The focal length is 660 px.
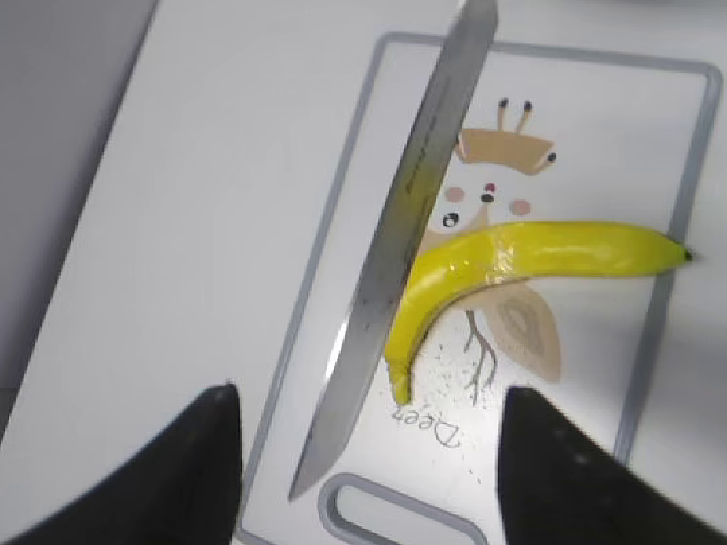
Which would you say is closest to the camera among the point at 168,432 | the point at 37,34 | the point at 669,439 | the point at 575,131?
the point at 168,432

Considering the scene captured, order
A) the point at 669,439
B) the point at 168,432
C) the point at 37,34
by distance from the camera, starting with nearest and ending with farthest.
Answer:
the point at 168,432
the point at 669,439
the point at 37,34

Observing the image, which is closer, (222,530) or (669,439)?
(222,530)

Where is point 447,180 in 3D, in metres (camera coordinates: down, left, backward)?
(-0.060, -0.055, -0.431)

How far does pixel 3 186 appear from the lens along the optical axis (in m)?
0.512

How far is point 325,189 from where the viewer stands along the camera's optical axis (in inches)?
18.43

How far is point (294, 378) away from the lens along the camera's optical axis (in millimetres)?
453

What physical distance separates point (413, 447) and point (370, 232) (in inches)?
5.62

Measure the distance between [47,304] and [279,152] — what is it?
0.261m

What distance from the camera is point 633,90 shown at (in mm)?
397

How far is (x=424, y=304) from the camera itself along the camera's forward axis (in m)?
0.398

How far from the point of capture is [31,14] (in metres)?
0.491

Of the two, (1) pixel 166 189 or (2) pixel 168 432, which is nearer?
(2) pixel 168 432

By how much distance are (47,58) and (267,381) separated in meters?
0.305

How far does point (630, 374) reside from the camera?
0.377 m

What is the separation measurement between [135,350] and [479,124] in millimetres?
310

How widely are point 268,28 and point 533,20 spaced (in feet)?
0.658

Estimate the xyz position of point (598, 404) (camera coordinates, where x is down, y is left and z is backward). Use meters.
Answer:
(0.075, -0.133, -0.380)

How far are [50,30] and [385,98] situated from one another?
271 millimetres

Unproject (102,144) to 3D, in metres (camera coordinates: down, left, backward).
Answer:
(-0.113, 0.230, -0.581)

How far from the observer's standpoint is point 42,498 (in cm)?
53.1

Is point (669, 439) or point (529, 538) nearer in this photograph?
point (529, 538)

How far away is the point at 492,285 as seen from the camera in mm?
411
